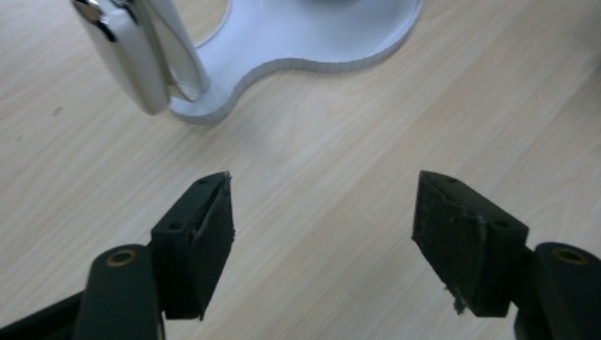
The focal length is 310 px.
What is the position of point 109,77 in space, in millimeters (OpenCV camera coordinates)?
(-156, -76, 250)

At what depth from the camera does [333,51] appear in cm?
24.6

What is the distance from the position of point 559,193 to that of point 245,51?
0.899 feet

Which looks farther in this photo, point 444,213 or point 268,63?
point 268,63

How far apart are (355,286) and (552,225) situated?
163 millimetres

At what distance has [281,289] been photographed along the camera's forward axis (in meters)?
0.22

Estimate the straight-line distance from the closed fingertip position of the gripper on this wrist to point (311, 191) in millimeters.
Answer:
123

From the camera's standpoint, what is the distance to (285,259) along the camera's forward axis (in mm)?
225

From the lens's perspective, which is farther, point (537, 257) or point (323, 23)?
point (323, 23)

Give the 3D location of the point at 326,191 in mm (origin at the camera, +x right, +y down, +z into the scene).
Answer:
(20, 17, 237)

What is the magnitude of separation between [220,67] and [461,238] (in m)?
0.22

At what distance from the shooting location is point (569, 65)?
0.881 feet

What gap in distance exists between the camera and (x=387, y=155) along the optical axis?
245 mm

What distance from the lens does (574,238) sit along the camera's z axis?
0.777 ft

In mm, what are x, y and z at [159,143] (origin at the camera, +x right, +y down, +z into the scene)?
(-110, -21, 240)

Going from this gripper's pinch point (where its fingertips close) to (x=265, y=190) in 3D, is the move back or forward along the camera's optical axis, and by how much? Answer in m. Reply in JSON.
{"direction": "forward", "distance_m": 0.122}

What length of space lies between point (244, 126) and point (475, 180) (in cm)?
18.9

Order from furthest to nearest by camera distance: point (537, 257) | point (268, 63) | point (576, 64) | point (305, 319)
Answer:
point (576, 64), point (268, 63), point (305, 319), point (537, 257)

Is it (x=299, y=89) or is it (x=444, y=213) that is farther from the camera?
(x=299, y=89)

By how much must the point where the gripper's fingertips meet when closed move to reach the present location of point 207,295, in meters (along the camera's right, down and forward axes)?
(-0.033, 0.024, -0.037)

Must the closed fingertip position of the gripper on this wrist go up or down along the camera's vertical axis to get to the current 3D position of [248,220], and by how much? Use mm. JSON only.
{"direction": "down", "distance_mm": 30}

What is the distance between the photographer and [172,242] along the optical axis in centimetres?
6.6

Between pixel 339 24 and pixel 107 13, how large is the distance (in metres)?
0.18

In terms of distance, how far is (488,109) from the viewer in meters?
0.26

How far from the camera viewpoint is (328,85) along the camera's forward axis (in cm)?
25.5

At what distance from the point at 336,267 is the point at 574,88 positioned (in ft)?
0.84

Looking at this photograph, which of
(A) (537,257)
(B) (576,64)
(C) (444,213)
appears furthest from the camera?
(B) (576,64)
